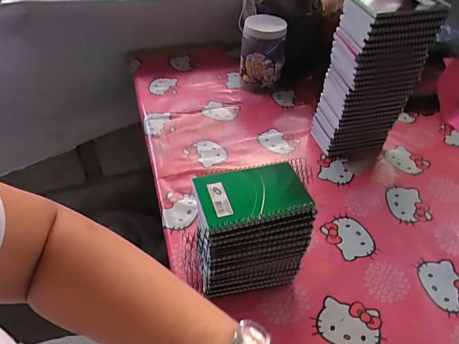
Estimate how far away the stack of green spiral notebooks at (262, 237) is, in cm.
47.8
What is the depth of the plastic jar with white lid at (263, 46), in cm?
84.8
